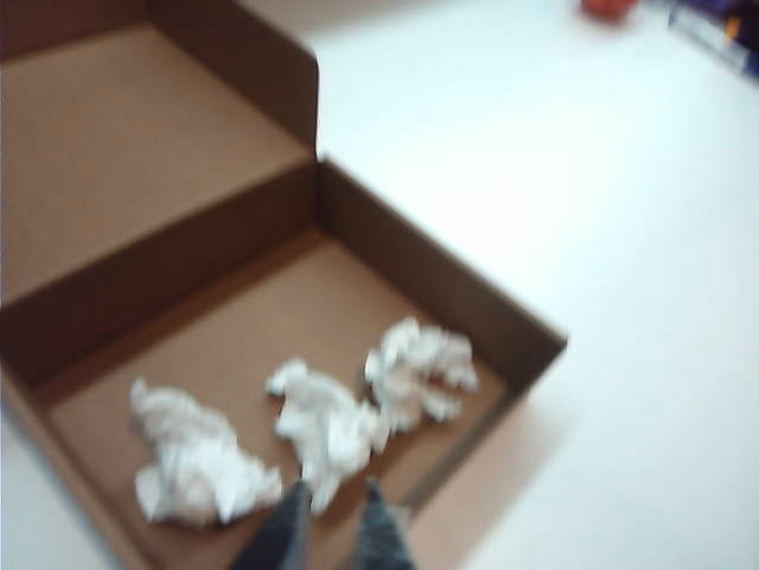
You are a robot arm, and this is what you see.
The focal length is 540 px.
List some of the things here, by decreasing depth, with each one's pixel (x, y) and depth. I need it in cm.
brown cardboard box: [171, 215], 28.1 cm
crumpled white tissue: [399, 372], 26.2 cm
crumpled white tissue: [333, 436], 25.2 cm
crumpled white tissue: [199, 475], 23.1 cm

